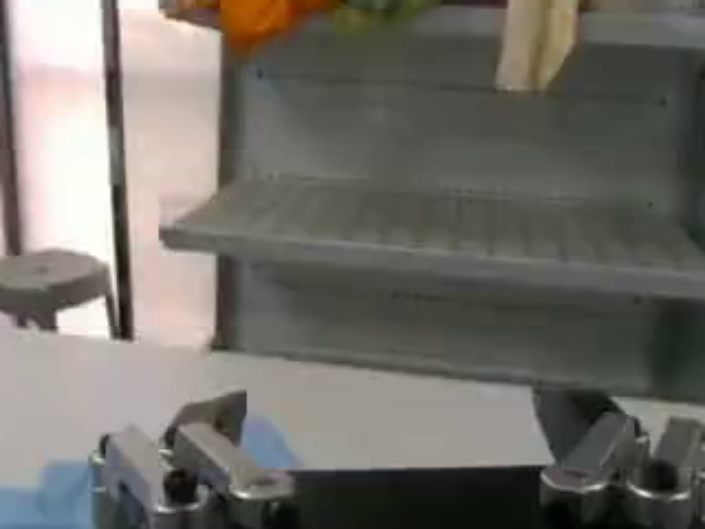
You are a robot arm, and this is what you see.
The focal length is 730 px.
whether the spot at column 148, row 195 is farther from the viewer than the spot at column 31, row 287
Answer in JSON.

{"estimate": false}

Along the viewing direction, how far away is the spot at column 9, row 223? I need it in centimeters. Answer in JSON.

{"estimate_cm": 197}

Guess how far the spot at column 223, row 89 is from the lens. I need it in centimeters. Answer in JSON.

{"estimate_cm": 149}

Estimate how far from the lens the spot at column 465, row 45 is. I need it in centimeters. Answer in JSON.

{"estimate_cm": 137}

